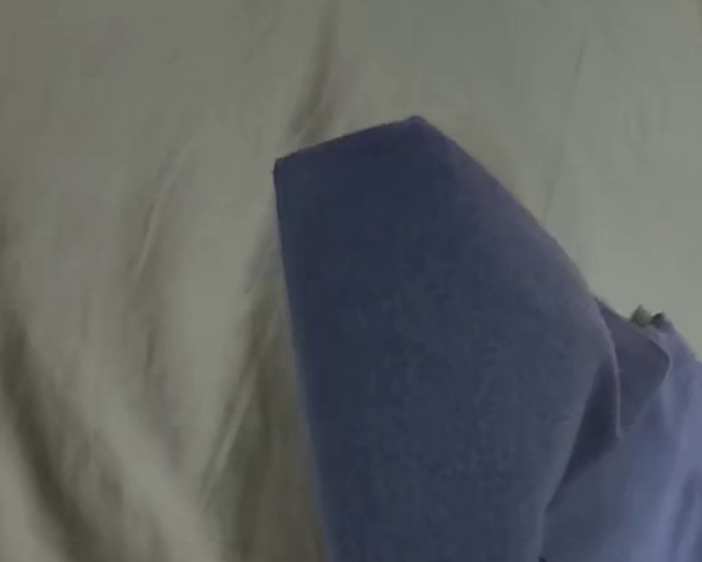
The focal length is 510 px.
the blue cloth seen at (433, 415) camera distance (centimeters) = 7.2
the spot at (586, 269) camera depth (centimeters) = 24.2
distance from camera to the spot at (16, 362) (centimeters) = 11.9
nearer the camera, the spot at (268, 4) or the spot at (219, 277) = spot at (219, 277)
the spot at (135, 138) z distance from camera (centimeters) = 14.7
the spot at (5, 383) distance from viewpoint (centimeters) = 11.7
